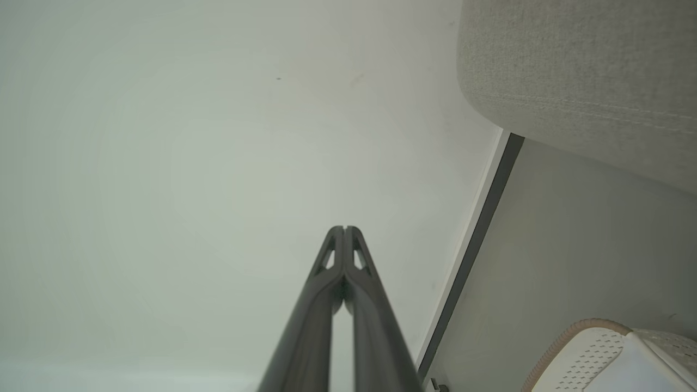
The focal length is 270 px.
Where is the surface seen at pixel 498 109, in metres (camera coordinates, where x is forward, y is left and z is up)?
(0.289, -0.167, 0.119)

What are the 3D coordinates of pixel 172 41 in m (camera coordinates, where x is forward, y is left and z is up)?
(0.511, 0.345, 0.347)

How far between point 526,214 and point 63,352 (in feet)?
4.955

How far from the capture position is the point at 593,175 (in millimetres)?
476

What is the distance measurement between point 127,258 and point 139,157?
1.008ft

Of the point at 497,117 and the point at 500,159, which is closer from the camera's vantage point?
the point at 497,117

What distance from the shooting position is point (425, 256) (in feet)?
2.544

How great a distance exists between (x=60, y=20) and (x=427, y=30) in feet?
2.382

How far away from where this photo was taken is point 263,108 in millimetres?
577

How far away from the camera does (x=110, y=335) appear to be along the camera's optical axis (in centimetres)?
83.8

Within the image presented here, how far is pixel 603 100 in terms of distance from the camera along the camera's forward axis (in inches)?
6.35

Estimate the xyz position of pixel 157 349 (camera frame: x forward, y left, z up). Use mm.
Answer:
(877, 639, -450)

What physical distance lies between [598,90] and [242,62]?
57.9cm

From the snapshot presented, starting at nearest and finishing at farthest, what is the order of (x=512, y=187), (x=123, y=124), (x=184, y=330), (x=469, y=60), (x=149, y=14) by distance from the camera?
(x=469, y=60)
(x=149, y=14)
(x=123, y=124)
(x=512, y=187)
(x=184, y=330)

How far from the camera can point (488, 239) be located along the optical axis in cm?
75.9

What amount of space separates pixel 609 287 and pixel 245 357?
1.009 m

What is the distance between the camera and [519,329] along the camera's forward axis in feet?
2.040

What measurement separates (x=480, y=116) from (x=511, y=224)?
0.286m

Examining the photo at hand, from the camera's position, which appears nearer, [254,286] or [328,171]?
[328,171]

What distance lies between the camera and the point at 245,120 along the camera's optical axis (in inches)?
23.06

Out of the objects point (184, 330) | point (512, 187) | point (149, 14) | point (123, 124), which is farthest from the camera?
point (184, 330)

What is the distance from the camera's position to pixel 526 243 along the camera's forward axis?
62.5 centimetres

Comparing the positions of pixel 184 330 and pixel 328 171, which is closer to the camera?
pixel 328 171
